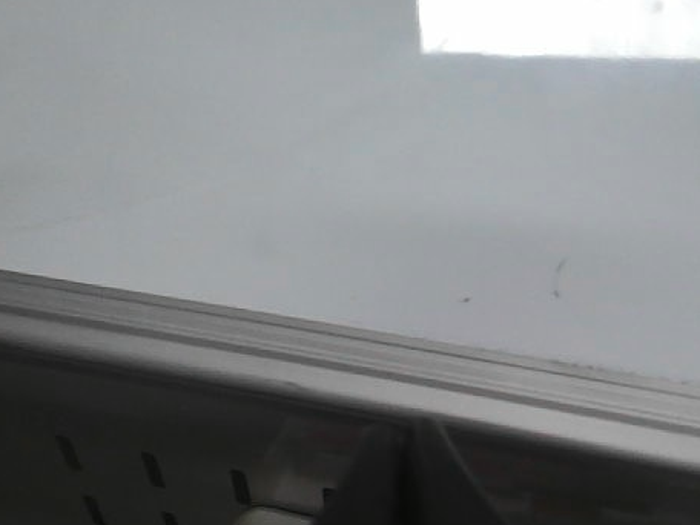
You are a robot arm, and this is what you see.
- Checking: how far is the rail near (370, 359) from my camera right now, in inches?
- 7.9 inches, roughly.
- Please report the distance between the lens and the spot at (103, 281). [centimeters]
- Maybe 22.6 centimeters.
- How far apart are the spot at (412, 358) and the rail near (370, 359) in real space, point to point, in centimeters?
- The distance is about 1.1 centimeters.
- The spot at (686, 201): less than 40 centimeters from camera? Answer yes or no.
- yes
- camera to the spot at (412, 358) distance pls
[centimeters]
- The depth is 19.8 centimeters.
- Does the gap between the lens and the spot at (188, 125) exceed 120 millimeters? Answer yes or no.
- yes
